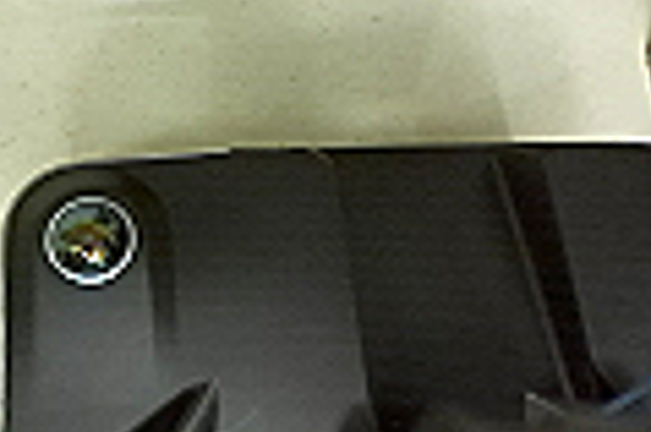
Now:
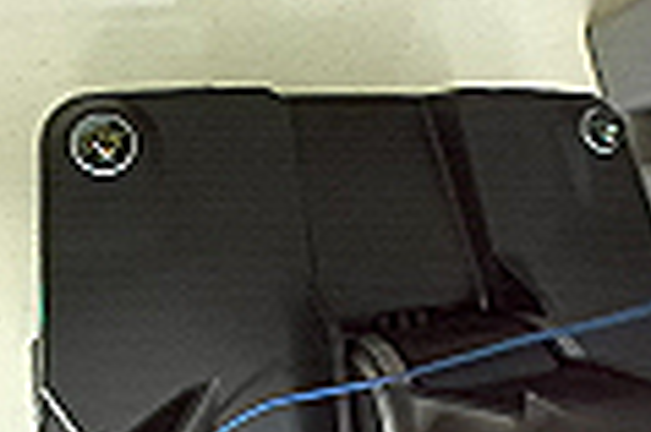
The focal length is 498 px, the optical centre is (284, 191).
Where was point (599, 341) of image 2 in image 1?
out of view
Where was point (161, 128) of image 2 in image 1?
[166, 204]
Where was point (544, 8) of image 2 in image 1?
[602, 22]
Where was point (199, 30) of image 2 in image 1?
[210, 45]
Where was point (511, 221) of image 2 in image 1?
[614, 320]
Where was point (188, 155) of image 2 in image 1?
[203, 244]
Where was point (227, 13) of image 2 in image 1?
[242, 25]
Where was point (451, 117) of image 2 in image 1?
[534, 180]
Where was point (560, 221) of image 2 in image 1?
out of view
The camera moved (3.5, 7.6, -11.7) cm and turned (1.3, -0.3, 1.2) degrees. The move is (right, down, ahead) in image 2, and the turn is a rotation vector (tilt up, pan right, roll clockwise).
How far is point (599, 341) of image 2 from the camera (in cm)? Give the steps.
In image 1: out of view, so can't triangulate
Depth ≈ 50.3 cm
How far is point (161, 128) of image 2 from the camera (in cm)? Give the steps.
In image 1: (166, 204)
Lens distortion: small
Without the rotation = (166, 204) rotated by (-1.3, 0.3, -1.2) degrees = (169, 218)
Disparity in y = 218 − 128 = 90 px
Pixels from centre = 218 − 191 = 27 px
Depth = (focal length × move down − pixels from centre × move ahead) ÷ disparity = (498 × 7.6 − 27 × (-11.7)) ÷ 90 = (3784.8 − (-315.9)) ÷ 90 = 4100.7 ÷ 90 = 45.6 cm
